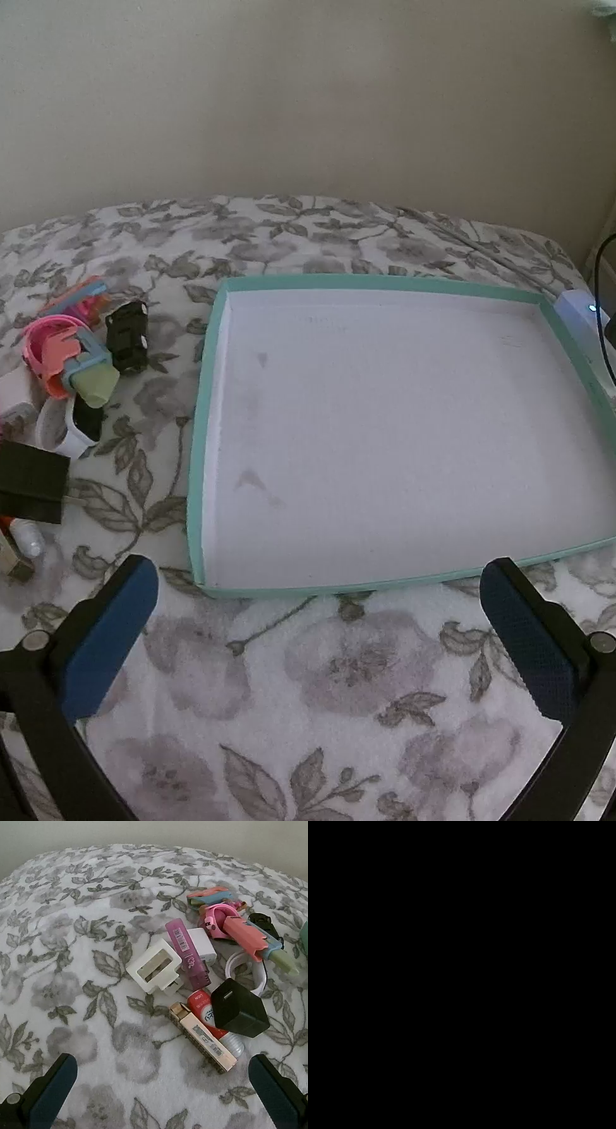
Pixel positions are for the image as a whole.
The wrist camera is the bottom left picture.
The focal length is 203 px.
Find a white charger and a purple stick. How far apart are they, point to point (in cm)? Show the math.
White charger: pixel (203, 946), depth: about 22.7 cm
Purple stick: pixel (186, 946), depth: about 20.8 cm
Offset in the image plane: about 2.3 cm
Depth offset = 22.7 - 20.8 = 1.9 cm
Total distance = sqrt(offset in the image plane^2 + depth offset^2) = sqrt(2.3^2 + 1.9^2) = 3.0 cm
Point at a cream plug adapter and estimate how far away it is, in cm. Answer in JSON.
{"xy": [154, 969], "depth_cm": 21.7}
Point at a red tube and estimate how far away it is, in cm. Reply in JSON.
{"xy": [204, 1010], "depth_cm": 19.6}
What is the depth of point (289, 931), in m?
0.274
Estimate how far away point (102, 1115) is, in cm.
16.5
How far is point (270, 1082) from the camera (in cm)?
8.1
